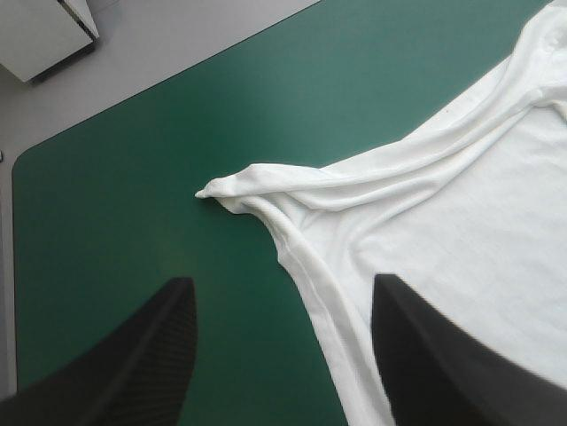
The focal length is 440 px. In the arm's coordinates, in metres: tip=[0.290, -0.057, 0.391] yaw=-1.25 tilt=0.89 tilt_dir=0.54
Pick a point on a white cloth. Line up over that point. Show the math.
White cloth: pixel (454, 208)
Spot straight below the gripper: (380, 389)
Offset right in the image ≈ 0.094 m
Offset up in the image ≈ 0.160 m
Image right, in the arm's axes = (cos(yaw), sin(yaw)) = (cos(-1.25), sin(-1.25)) = (0.315, -0.949)
Image up, in the arm's axes = (-sin(yaw), cos(yaw)) = (0.949, 0.315)
Move = offset right * image right + offset up * image up = 0.094 * (0.315, -0.949) + 0.160 * (0.949, 0.315) = (0.181, -0.039) m
Target = tip + move = (0.290, -0.057) + (0.181, -0.039) = (0.471, -0.096) m
Length of the move = sqrt(0.181^2 + (-0.039)^2) = 0.185 m
Lined up to begin with (within 0.02 m)? 0.185 >= 0.02, so no
